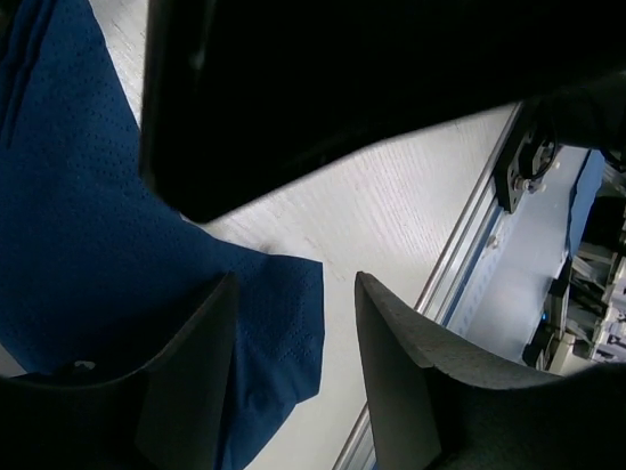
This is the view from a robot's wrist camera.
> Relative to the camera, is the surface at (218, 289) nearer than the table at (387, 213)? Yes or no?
Yes
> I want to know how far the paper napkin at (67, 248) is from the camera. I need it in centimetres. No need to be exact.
Approximately 11 centimetres
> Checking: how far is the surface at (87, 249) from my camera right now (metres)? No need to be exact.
Approximately 0.11 metres
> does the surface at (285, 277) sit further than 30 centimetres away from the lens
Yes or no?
No
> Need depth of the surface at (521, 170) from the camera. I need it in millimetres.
Approximately 386 millimetres
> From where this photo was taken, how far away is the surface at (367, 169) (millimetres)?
Approximately 210 millimetres
